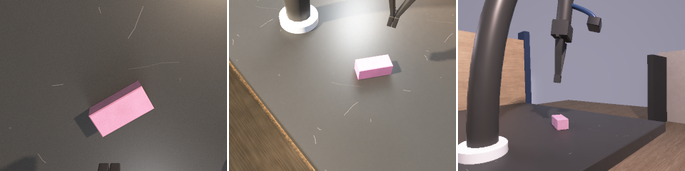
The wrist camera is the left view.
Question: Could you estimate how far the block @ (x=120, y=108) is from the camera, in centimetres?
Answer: The block @ (x=120, y=108) sits 26.3 cm from the camera.

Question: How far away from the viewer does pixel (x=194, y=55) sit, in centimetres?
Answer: From the lens, pixel (x=194, y=55) is about 28.0 cm away.

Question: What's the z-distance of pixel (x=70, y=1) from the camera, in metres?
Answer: The distance between the lens and pixel (x=70, y=1) is 0.258 m.

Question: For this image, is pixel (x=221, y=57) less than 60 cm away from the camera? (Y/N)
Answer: Y

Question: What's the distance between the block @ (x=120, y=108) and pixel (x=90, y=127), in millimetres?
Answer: The direct distance between the block @ (x=120, y=108) and pixel (x=90, y=127) works out to 58 mm.

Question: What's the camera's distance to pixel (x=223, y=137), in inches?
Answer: From the viewpoint of this photo, pixel (x=223, y=137) is 12.3 in away.

